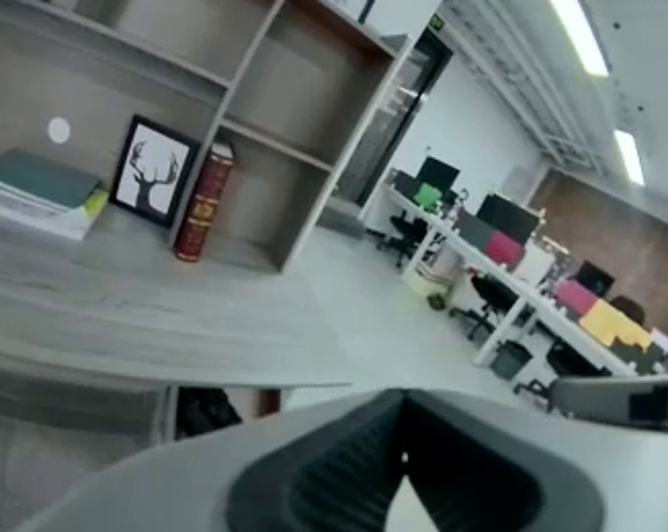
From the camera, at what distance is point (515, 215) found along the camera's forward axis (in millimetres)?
2401

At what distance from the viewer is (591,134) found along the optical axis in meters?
3.202

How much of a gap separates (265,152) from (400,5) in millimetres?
496

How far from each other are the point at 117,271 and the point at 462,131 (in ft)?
14.584

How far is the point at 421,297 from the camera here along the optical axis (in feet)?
10.750

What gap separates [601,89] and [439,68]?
195.2cm

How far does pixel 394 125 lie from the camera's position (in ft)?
12.045

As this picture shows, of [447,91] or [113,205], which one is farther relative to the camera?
[447,91]

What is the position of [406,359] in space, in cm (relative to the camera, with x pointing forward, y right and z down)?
(212.9, 50.4, 67.6)

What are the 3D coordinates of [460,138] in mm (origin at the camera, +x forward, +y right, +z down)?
(3909, 1763, -1834)

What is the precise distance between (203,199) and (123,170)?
9.47 inches

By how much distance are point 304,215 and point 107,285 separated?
423 millimetres

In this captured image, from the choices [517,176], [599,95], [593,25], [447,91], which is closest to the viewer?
[593,25]

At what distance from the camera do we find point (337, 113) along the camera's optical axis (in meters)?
0.693

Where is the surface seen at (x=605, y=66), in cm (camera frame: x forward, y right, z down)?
(138.4, 186.8, -140.9)

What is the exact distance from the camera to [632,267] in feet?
11.035

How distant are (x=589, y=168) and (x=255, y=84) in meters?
5.852

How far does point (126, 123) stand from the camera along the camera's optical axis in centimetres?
56.9

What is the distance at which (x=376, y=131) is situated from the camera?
367.1 centimetres

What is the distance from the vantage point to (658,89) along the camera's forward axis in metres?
1.503

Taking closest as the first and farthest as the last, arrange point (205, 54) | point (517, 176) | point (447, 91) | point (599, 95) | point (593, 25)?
point (205, 54) < point (593, 25) < point (599, 95) < point (447, 91) < point (517, 176)

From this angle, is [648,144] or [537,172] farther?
[537,172]

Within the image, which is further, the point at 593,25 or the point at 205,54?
the point at 593,25
